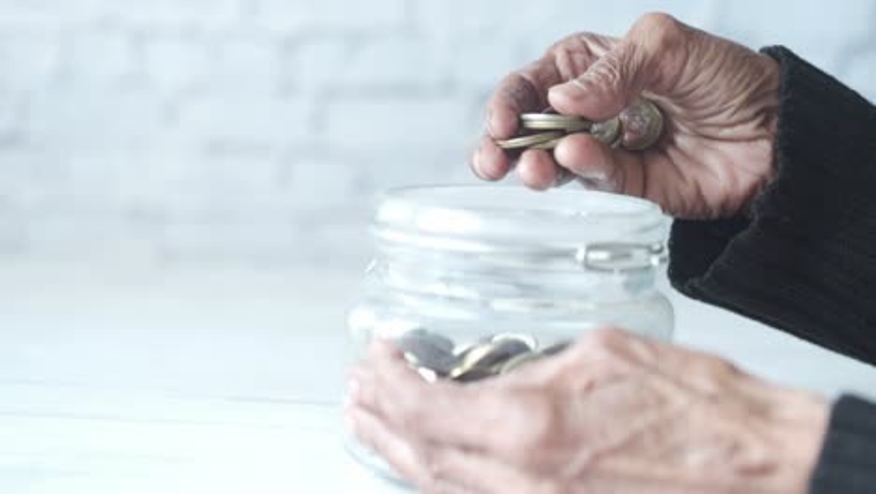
(1) Tell me the actual length of the gold coin near column 526, row 141. Answer in mm.
Solution: 25 mm.
(2) Estimate the distance that separates the glass jar near column 506, row 276 and the coin inside jar near column 427, row 350. Answer in mm.
Solution: 35 mm.
(3) I'd like the real length of the silver coin near column 489, row 354, please. Answer in mm.
Solution: 26 mm.
(4) How long is the glass jar near column 506, row 276 physically, in mm?
Solution: 103 mm.
